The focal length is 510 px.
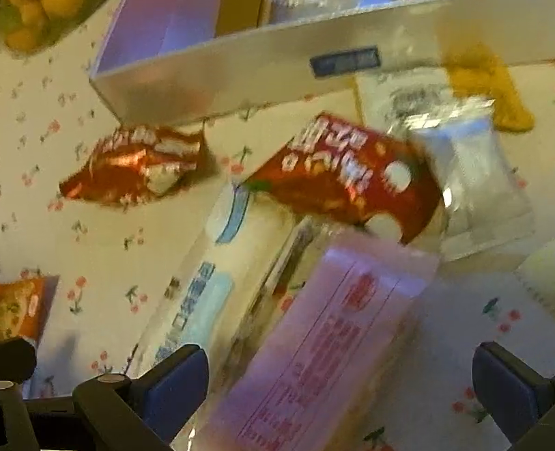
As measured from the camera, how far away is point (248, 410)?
0.151 metres

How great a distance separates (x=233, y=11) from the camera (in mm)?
288

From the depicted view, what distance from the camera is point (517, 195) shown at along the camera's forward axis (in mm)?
173

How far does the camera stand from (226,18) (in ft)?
0.939

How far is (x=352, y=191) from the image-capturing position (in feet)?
0.581

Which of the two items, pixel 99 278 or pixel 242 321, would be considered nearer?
pixel 242 321

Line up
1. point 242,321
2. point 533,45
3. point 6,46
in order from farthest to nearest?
1. point 6,46
2. point 533,45
3. point 242,321

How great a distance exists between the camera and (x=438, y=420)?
0.502 feet

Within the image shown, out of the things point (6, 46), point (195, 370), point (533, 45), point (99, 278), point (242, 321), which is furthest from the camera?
point (6, 46)

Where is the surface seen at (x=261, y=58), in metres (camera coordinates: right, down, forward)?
(-0.008, -0.076, 0.225)

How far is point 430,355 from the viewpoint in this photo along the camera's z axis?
6.50 inches

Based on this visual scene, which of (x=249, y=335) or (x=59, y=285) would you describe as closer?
(x=249, y=335)

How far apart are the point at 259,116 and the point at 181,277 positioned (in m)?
0.099

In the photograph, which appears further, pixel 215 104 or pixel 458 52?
pixel 215 104

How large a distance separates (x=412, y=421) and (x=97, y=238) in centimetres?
17.4

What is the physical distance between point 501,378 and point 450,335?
68 mm

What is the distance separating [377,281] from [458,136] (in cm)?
6.5

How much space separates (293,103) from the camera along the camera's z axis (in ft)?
0.817

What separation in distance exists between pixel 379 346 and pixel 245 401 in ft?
0.148

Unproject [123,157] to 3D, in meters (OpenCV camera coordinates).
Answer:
(-0.072, -0.031, 0.227)

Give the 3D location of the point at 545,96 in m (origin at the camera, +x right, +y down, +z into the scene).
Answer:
(0.119, -0.059, 0.201)

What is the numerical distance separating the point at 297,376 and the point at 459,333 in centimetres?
5.9

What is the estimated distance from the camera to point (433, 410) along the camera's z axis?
15.5cm
